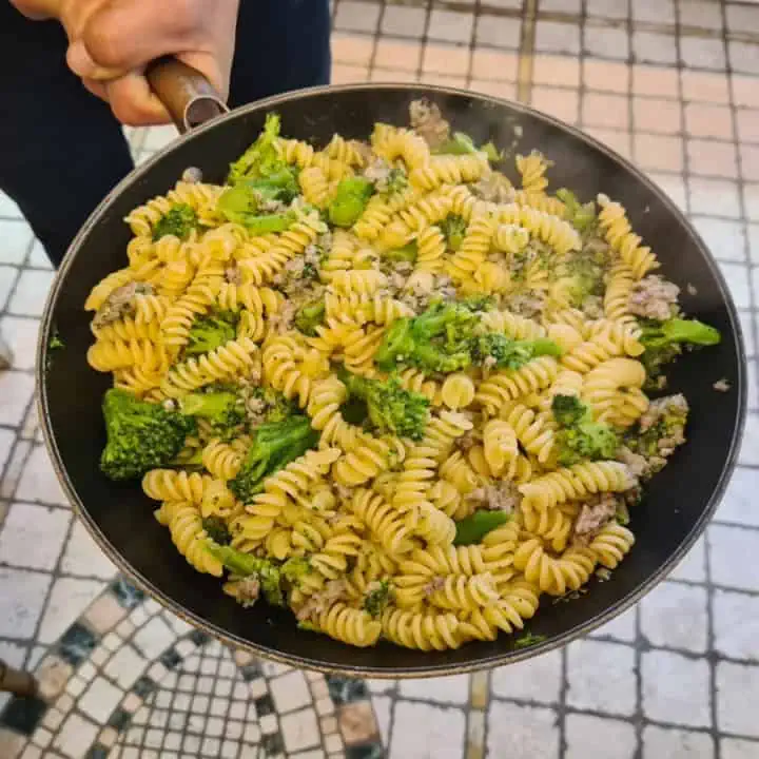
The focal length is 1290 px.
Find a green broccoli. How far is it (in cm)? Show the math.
Location: (430, 339)
Endpoints: (374, 356), (475, 324)
Span in the image = sqrt((475 - 374)^2 + (356 - 324)^2) = 106 px
Physical span ≈ 4.7 cm
Depth = focal length * physical span / span in the image = 1290 * 4.7 / 106 = 57.2 cm
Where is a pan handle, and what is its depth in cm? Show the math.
Location: (185, 93)
Endpoints: (152, 63), (211, 118)
Span in the image = sqrt((211 - 152)^2 + (118 - 63)^2) = 81 px
Physical span ≈ 3.4 cm
Depth = focal length * physical span / span in the image = 1290 * 3.4 / 81 = 54.1 cm
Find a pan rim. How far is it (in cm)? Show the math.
Location: (430, 667)
Endpoints: (35, 367), (741, 441)
Span in the image = sqrt((741 - 35)^2 + (441 - 367)^2) = 710 px
Physical span ≈ 30.2 cm
Depth = focal length * physical span / span in the image = 1290 * 30.2 / 710 = 54.9 cm
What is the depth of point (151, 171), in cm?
62.9
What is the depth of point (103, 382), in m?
0.613
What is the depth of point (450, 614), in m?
0.555
